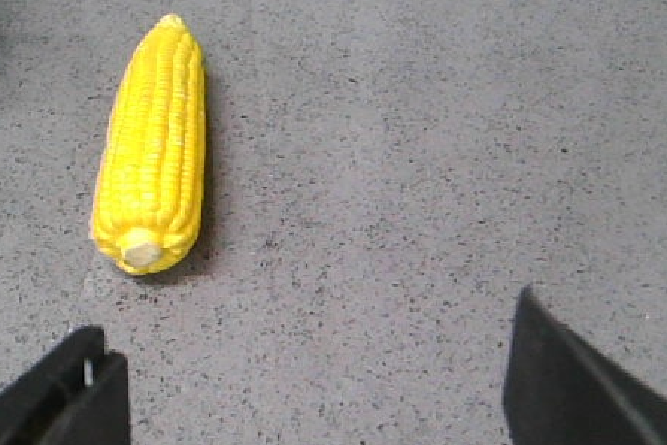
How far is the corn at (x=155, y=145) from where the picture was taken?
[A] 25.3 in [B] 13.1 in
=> [B]
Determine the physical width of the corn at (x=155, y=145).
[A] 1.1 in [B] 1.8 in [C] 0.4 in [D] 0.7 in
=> [B]
